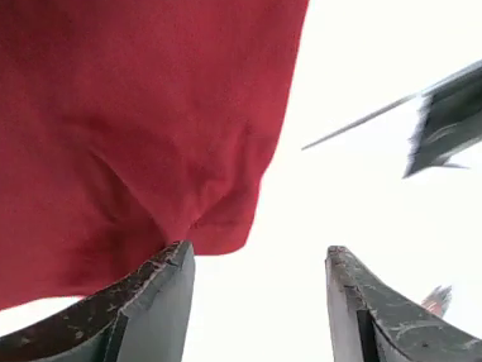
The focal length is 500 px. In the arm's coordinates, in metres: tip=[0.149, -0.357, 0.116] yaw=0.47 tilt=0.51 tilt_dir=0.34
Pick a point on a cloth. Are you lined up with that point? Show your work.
Cloth: pixel (70, 81)
Spot straight below the gripper: (146, 68)
Error right in the image ≈ -0.029 m
Error up in the image ≈ 0.003 m
Image right, in the arm's axes = (cos(yaw), sin(yaw)) = (cos(0.47), sin(0.47)) = (0.892, 0.453)
Image up, in the arm's axes = (-sin(yaw), cos(yaw)) = (-0.453, 0.892)
Move = error right * image right + error up * image up = -0.029 * (0.892, 0.453) + 0.003 * (-0.453, 0.892) = (-0.027, -0.010) m
Goal = tip + move = (0.149, -0.357) + (-0.027, -0.010) = (0.122, -0.367) m
Length of the move = sqrt((-0.027)^2 + (-0.010)^2) = 0.029 m
Lined up (within 0.02 m)? 0.029 >= 0.02, so no
